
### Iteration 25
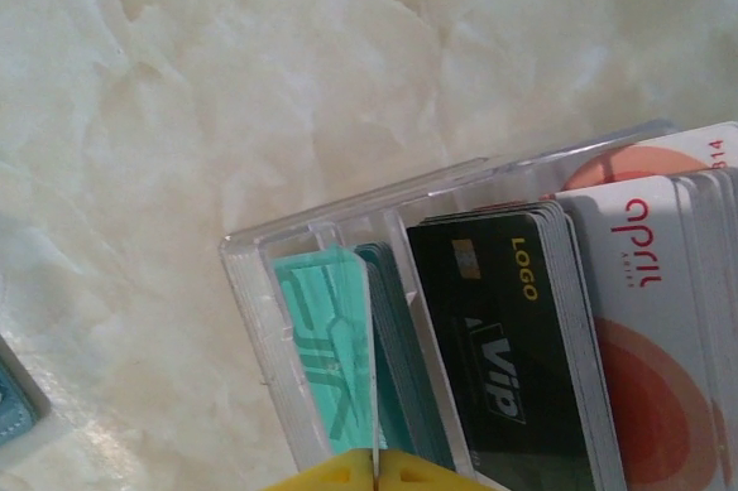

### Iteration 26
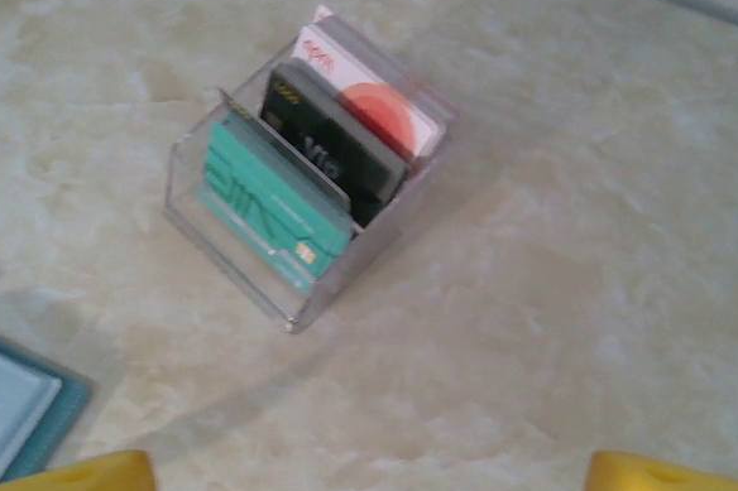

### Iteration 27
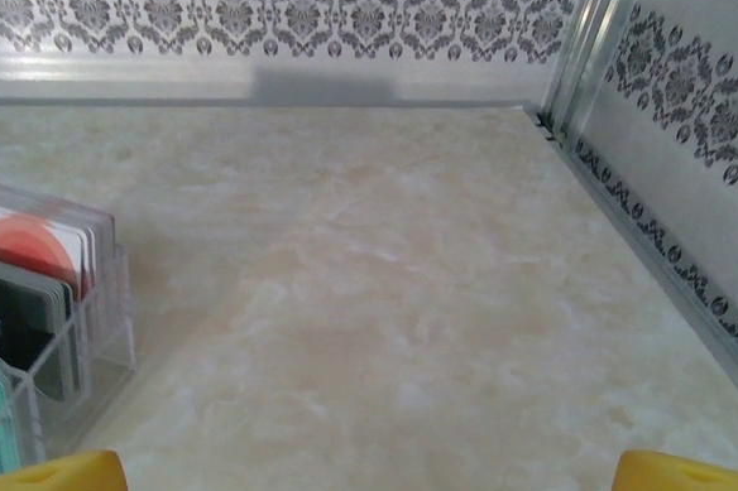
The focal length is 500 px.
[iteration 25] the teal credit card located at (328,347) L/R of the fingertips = left
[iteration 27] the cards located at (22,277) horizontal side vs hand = left
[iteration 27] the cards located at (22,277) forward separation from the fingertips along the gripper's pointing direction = 4.5 inches
